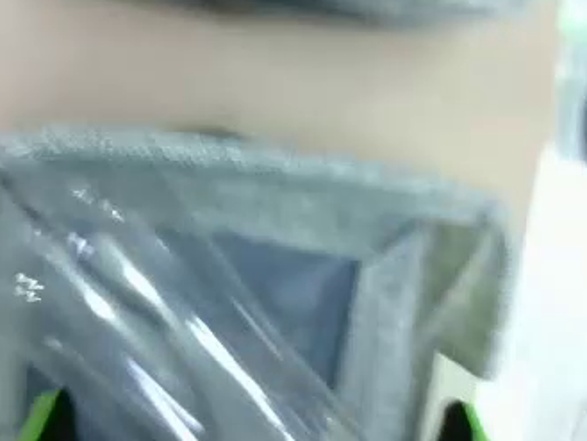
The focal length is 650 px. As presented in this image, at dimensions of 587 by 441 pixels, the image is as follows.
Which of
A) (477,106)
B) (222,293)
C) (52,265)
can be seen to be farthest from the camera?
(477,106)

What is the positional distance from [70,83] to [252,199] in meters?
0.10

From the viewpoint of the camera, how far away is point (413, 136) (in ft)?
1.10

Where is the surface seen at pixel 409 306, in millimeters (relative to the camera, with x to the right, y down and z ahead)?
(60, 44, 329)

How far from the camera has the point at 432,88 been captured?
33.6 cm

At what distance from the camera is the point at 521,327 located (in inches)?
21.53

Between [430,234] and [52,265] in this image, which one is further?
[430,234]

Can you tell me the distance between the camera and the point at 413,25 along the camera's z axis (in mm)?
328

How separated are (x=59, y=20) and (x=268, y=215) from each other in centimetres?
13.2

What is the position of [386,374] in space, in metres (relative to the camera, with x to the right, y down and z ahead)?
(0.050, 0.080, 0.331)

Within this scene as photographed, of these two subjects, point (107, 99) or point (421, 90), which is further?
point (421, 90)

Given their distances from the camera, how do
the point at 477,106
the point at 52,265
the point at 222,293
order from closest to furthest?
the point at 52,265, the point at 222,293, the point at 477,106

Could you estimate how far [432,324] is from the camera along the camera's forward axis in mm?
312

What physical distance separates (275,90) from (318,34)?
3.6cm

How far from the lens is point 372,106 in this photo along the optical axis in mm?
326

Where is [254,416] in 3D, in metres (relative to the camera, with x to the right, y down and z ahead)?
(-0.019, 0.099, 0.317)

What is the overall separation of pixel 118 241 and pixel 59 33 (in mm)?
100

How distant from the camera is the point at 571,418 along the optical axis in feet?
1.92

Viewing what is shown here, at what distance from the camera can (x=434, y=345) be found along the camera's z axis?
30.7cm

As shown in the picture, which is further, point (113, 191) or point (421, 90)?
point (421, 90)

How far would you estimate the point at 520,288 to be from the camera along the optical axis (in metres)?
0.54

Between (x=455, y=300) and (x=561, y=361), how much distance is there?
34.1 centimetres

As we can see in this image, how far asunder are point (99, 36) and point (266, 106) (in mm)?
86
